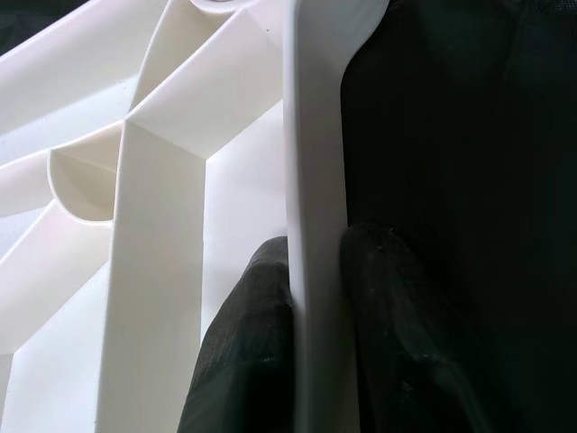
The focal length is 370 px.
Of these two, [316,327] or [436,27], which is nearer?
[316,327]

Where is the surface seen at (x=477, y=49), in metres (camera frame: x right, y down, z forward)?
(0.052, -0.047, 0.102)

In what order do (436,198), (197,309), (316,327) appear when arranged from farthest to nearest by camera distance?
(197,309), (436,198), (316,327)

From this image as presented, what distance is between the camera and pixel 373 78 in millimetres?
115

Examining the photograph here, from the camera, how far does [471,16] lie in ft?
0.339

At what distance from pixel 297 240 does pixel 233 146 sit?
0.083 metres

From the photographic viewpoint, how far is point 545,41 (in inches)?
3.65

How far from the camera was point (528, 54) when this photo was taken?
0.095 metres

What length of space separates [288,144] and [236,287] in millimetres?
32

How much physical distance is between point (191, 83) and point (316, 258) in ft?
0.264

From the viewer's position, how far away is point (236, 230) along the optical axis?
13.8 centimetres

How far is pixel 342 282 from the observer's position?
84 mm

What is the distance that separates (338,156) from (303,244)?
0.042 m

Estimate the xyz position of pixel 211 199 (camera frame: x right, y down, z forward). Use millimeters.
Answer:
(-32, -7, 145)

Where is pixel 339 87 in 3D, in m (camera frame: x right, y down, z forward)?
(0.015, -0.041, 0.115)

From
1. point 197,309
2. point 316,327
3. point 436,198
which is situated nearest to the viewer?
point 316,327

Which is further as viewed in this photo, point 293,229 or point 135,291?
point 135,291

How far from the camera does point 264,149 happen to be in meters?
0.138

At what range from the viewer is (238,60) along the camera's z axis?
11.8 centimetres

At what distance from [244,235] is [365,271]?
2.77 inches

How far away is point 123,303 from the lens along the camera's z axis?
105 millimetres

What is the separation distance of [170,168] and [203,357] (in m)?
0.090

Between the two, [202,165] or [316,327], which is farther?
[202,165]
